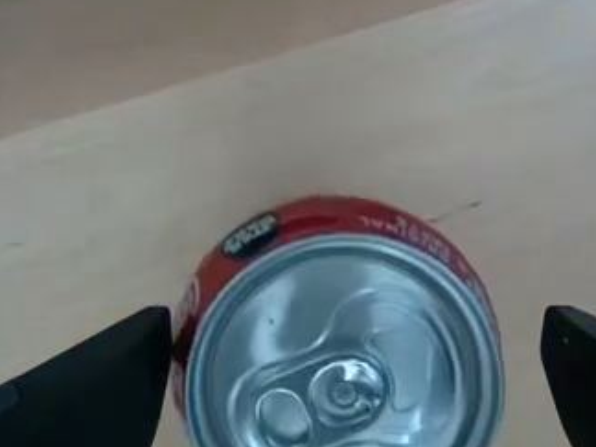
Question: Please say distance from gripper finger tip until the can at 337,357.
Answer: 0.7cm.

